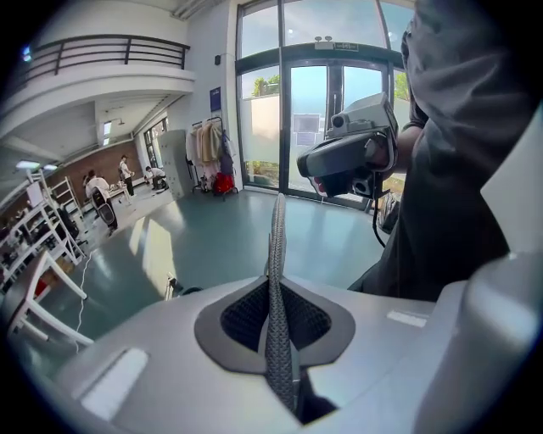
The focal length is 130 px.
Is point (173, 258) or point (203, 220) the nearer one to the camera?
point (173, 258)

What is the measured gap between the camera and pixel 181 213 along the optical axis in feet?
6.544

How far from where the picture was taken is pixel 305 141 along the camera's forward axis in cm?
191.1

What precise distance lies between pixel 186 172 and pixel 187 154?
711 mm

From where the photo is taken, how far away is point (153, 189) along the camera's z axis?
383.0cm

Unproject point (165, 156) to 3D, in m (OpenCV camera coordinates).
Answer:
(-2.667, -1.456, 2.529)

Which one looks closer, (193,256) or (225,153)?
(193,256)

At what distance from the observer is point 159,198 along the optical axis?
307.5 centimetres

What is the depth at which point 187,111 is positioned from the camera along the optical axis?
2104 mm

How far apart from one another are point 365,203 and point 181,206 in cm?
338.7

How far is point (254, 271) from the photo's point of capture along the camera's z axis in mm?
1151

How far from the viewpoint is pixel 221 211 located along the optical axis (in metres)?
2.040

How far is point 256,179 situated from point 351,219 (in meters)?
2.016

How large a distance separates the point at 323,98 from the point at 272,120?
91.3 cm

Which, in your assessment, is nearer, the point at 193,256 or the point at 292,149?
the point at 193,256

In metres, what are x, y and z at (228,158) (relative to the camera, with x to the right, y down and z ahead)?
(-0.761, -0.989, 2.098)

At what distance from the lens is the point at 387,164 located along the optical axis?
0.140 meters
